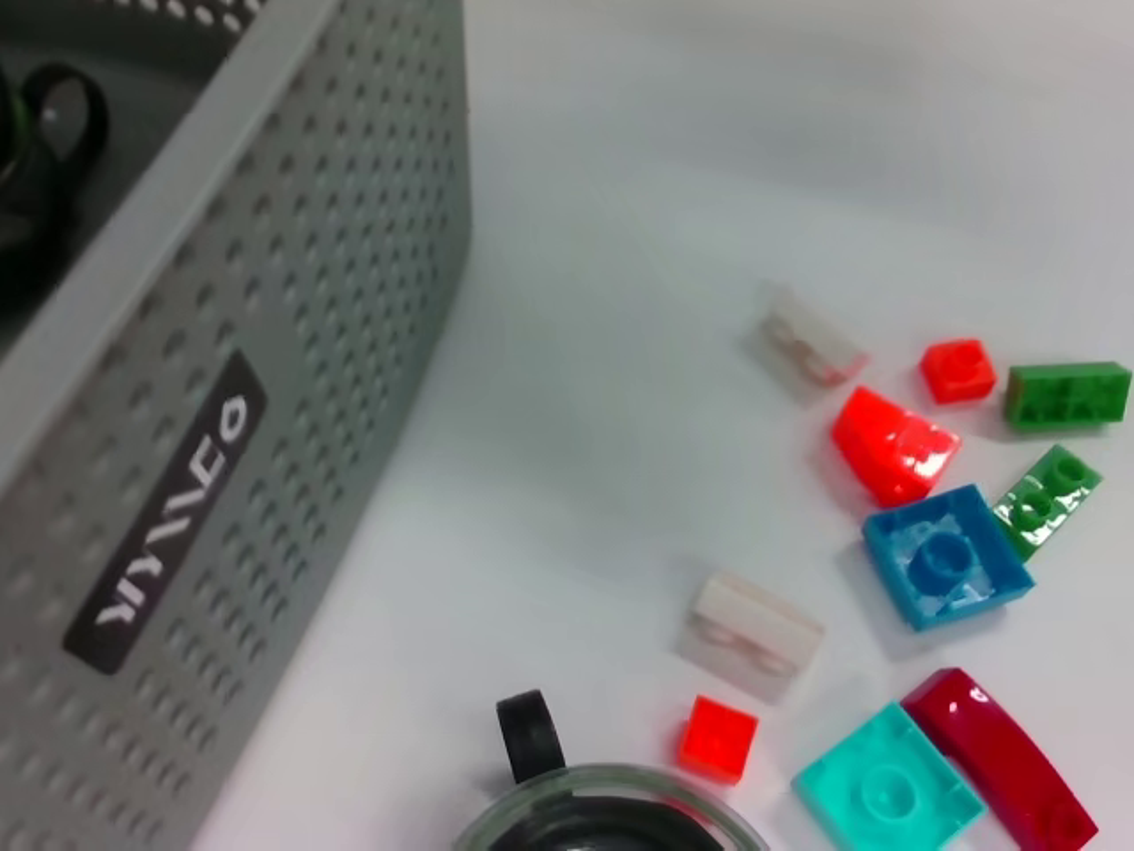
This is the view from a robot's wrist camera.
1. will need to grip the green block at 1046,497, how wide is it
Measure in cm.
1.5
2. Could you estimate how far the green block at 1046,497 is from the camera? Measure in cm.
29.7
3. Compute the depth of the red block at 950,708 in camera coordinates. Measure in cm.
26.2
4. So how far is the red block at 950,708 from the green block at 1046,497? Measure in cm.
7.2
